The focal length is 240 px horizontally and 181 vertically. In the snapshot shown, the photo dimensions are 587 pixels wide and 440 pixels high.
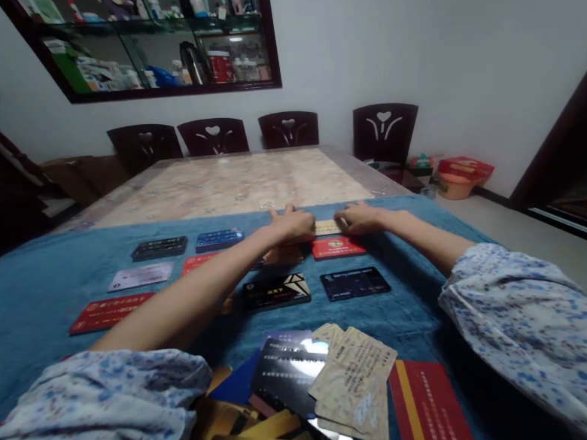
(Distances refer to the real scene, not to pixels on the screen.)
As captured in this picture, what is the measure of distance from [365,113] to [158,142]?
4.667 feet

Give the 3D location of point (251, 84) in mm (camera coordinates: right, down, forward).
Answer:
(-272, -1183, 1529)

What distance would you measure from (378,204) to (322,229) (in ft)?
0.60

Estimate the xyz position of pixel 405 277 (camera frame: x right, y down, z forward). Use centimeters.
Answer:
(16.1, 11.0, 33.7)

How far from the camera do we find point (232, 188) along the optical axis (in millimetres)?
754

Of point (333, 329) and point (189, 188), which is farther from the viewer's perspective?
point (189, 188)

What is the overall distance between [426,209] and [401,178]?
1.40 m

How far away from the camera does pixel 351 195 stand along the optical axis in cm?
62.1

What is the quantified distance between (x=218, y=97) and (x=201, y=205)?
4.402ft

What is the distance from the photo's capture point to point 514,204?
5.672ft

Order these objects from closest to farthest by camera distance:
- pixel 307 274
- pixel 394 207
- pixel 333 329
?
pixel 333 329 → pixel 307 274 → pixel 394 207

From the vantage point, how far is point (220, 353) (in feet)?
0.86

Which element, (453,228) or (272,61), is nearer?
(453,228)

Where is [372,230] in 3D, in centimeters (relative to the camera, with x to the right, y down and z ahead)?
(12.3, 2.2, 36.5)

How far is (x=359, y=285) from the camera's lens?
327mm

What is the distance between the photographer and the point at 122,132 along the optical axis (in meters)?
1.59

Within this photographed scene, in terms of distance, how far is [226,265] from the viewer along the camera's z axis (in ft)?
0.79

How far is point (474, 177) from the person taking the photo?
71.04 inches

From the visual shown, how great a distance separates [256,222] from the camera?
20.30 inches

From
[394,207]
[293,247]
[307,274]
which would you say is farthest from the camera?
[394,207]

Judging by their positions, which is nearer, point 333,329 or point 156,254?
point 333,329

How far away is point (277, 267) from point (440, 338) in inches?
9.12

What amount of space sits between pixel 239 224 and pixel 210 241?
83mm
